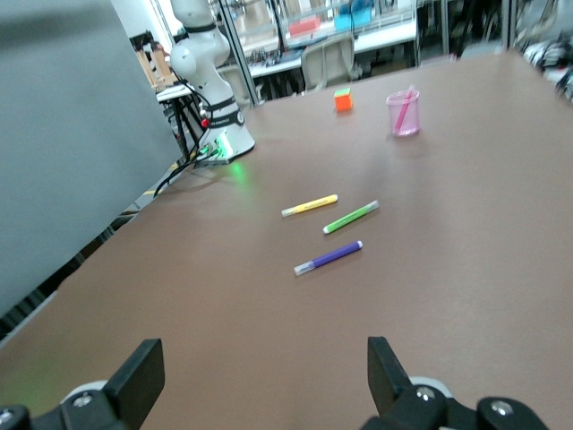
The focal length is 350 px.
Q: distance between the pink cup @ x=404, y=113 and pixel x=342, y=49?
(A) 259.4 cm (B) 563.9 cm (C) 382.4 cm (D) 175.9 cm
D
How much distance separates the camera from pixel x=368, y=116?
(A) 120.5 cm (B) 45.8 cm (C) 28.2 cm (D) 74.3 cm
A
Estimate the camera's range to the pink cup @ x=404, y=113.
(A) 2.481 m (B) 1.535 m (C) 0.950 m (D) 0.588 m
C
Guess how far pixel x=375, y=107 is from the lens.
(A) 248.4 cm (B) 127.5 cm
B
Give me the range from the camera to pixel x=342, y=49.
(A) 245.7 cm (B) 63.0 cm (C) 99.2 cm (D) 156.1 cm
A
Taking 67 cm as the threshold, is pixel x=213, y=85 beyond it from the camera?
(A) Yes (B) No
A
